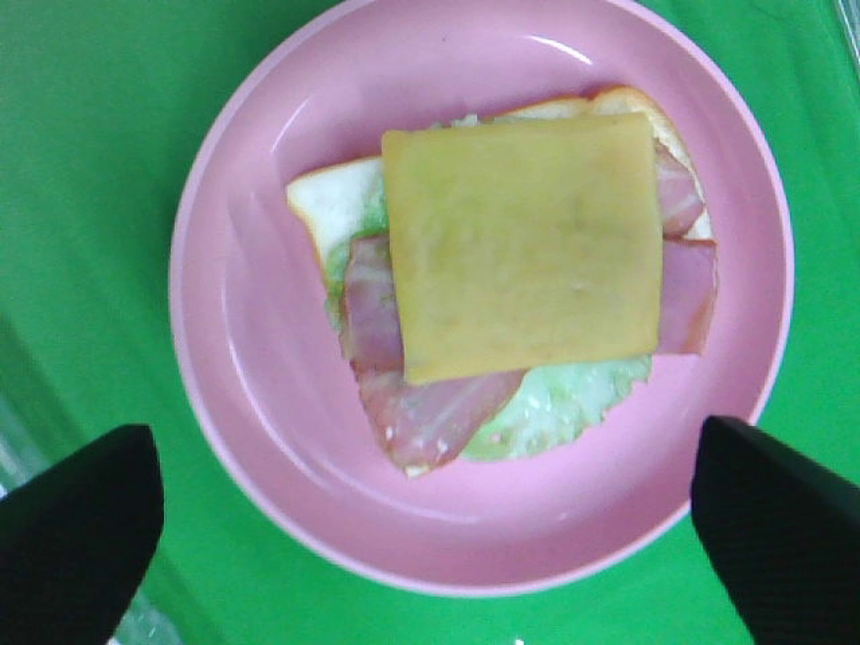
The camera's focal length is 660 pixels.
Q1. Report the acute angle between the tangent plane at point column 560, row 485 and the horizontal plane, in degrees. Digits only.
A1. 24

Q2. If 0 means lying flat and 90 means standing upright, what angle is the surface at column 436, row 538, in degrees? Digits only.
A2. 57

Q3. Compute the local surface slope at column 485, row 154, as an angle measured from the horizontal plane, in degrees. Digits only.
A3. 9

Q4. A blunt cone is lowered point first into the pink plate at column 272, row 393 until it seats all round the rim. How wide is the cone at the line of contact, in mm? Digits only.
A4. 201

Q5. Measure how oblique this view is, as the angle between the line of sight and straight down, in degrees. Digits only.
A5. 17

